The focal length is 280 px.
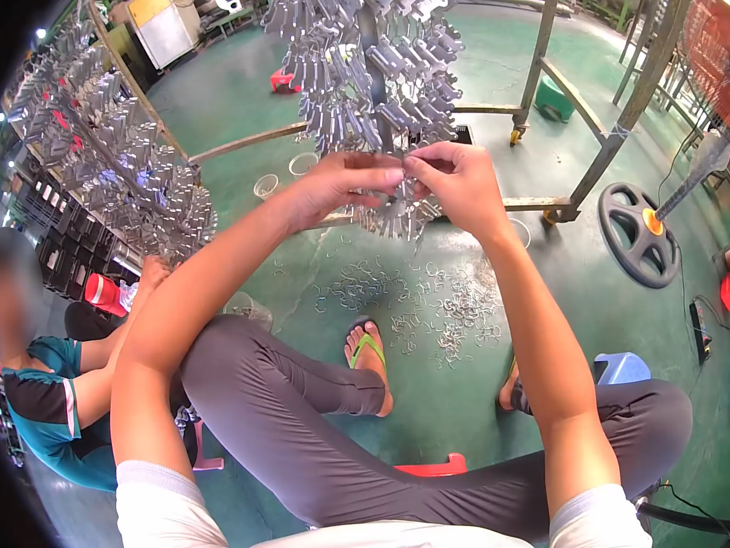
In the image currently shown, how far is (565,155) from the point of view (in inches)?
35.12

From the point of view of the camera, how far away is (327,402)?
443 millimetres

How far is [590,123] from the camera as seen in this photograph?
46.0 cm

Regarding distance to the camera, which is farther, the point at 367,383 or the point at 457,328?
the point at 457,328

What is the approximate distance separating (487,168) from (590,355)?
74.0 cm

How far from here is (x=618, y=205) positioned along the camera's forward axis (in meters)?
0.762

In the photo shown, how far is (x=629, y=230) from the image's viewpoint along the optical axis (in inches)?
28.39

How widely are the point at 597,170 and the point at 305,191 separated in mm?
712

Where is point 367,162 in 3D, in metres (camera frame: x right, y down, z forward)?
(0.001, -0.143, 0.341)

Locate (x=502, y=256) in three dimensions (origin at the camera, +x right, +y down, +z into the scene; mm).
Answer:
(138, -18, 259)

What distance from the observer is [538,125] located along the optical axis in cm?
96.1

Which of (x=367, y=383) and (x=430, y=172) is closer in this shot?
(x=430, y=172)

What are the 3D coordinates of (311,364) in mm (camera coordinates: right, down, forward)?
(-92, 152, 454)

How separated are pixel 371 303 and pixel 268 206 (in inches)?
22.00

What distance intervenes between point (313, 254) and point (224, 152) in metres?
0.649

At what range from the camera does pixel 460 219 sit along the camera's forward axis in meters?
0.269

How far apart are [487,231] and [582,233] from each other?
2.730ft

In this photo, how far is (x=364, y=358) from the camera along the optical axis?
678mm

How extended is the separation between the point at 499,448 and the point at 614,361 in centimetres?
40.2

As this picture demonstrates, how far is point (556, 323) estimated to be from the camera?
0.773 ft
